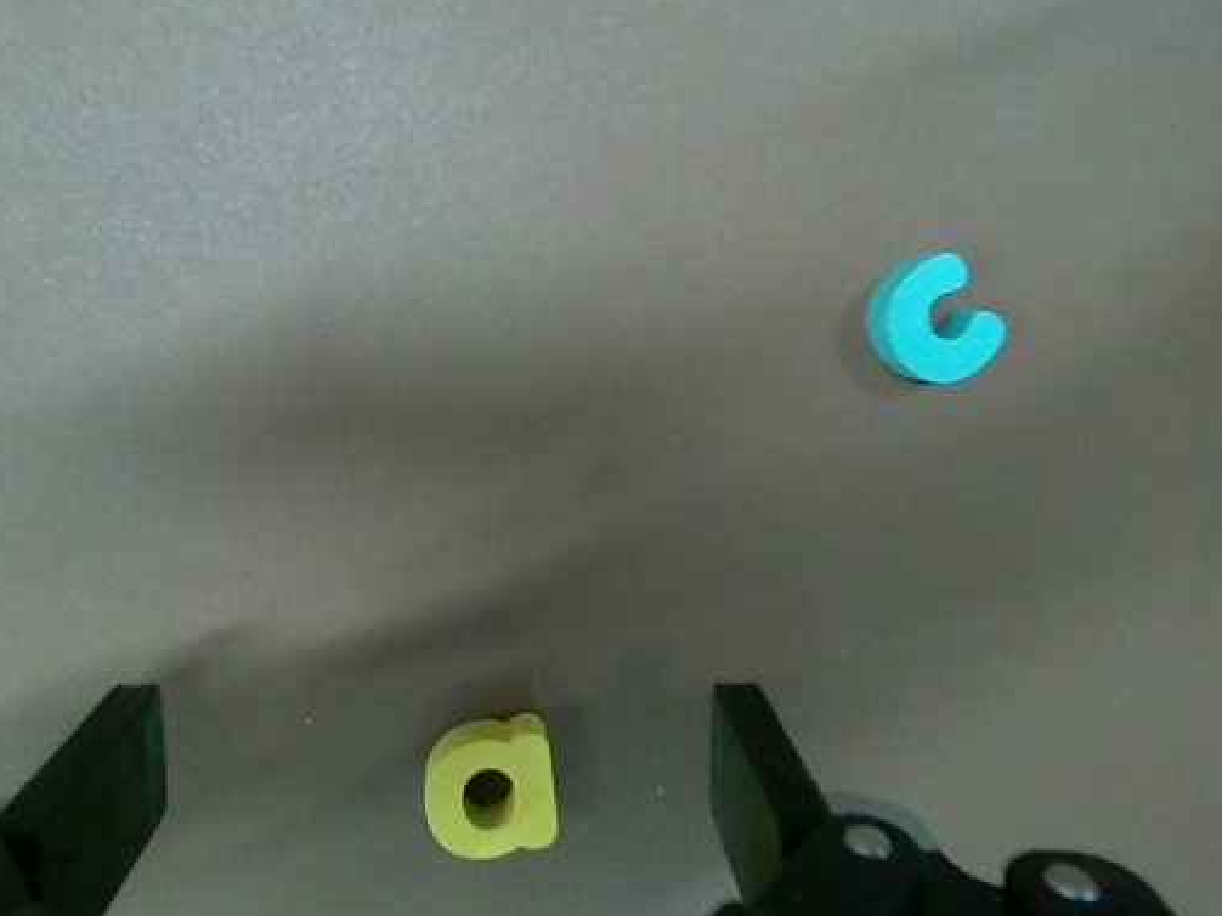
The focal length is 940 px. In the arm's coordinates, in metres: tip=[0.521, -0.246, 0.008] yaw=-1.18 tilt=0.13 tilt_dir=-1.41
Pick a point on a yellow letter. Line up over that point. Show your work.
Yellow letter: at (487, 769)
Going straight down, the gripper lands at: (434, 664)
Error right in the picture ≈ 0.009 m
Error up in the picture ≈ -0.022 m
Picture right, in the arm's axes = (cos(yaw), sin(yaw)) = (cos(-1.18), sin(-1.18)) = (0.381, -0.925)
Picture up, in the arm's axes = (-sin(yaw), cos(yaw)) = (0.925, 0.381)
Move = error right × picture right + error up × picture up = 0.009 × (0.381, -0.925) + (-0.022) × (0.925, 0.381) = (-0.017, -0.017) m
New position = tip + move = (0.521, -0.246) + (-0.017, -0.017) = (0.504, -0.263) m
Distance to move = √((-0.017)² + (-0.017)²) = 0.024 m
Lined up before moving (within 0.02 m)? 0.024 ≥ 0.02, so no
